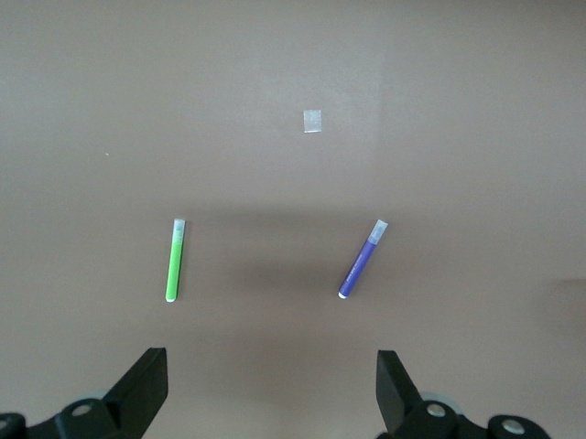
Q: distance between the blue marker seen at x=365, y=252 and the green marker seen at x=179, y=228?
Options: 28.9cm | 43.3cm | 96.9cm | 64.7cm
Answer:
28.9cm
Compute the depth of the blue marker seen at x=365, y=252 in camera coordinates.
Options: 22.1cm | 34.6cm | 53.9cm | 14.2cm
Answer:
53.9cm
